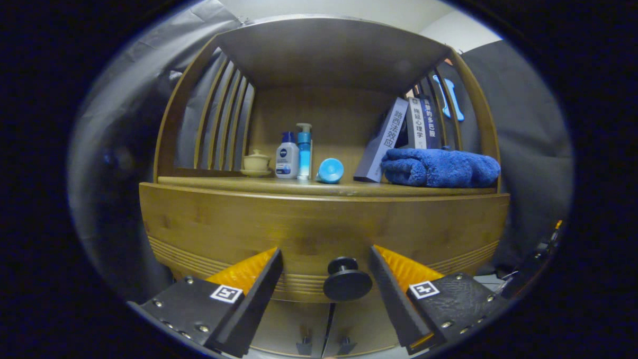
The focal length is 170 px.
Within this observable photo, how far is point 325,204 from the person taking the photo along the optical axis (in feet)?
0.484

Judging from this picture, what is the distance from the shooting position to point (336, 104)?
53.5cm

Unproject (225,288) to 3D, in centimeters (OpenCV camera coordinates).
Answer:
(-5.2, 6.7, 6.5)

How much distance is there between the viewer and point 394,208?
0.148 m

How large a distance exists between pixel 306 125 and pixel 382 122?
219 mm

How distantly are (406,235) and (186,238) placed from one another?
0.244 metres

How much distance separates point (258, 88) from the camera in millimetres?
526

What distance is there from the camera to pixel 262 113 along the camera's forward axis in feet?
1.747

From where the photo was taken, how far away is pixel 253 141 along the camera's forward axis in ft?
1.739

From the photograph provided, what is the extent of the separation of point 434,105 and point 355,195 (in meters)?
0.406

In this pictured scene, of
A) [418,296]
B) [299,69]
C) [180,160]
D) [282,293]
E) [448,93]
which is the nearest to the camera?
[418,296]

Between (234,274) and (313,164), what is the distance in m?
0.458

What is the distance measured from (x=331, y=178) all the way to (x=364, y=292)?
15.2 cm

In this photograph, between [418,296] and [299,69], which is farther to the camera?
[299,69]

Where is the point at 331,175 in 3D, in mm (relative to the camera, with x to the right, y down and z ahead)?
(15, -6, 215)

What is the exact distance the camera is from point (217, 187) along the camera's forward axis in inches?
6.15

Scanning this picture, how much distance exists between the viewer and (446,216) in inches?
5.91

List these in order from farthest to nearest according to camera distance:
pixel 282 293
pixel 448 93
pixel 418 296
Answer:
pixel 448 93
pixel 282 293
pixel 418 296

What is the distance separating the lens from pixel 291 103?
534 mm

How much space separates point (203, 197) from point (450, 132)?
18.41 inches

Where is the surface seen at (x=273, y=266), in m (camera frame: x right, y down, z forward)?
(-0.036, 0.076, 0.115)

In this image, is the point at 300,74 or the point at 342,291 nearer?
the point at 342,291

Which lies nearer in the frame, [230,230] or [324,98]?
[230,230]
